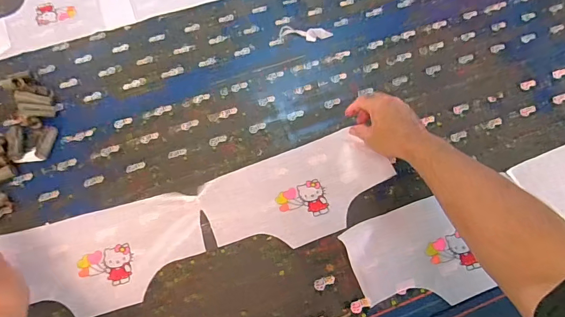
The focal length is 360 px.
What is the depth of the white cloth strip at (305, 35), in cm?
75.6
